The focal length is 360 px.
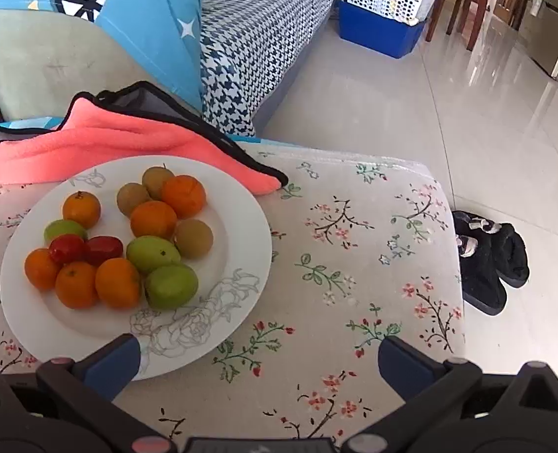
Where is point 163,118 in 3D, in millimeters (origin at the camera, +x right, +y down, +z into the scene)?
(-105, -102, 320)

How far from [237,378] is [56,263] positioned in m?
0.140

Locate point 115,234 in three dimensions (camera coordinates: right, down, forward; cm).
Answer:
(-12.5, 0.5, 26.2)

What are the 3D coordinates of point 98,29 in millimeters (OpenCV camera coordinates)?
(-184, -211, 312)

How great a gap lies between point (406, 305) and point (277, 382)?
0.365 feet

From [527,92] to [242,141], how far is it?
2.100 metres

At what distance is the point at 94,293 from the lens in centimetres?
20.9

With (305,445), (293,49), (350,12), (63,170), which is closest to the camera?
(305,445)

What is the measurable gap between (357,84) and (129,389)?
130.3 cm

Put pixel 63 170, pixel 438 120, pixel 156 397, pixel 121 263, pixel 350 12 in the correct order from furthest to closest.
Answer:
pixel 350 12
pixel 438 120
pixel 63 170
pixel 121 263
pixel 156 397

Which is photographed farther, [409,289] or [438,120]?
[438,120]

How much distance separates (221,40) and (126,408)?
1.542 feet

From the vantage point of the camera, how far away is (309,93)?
1.165 m

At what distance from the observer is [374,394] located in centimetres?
20.5

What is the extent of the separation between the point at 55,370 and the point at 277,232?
22.2cm

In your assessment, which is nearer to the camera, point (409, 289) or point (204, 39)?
point (409, 289)

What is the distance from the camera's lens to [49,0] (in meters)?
0.286

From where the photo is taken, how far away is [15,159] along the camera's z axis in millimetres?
289

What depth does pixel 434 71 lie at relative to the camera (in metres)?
1.507

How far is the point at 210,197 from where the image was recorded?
29.0 centimetres

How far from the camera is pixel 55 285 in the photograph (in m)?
0.205

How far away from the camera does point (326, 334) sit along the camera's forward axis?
232mm
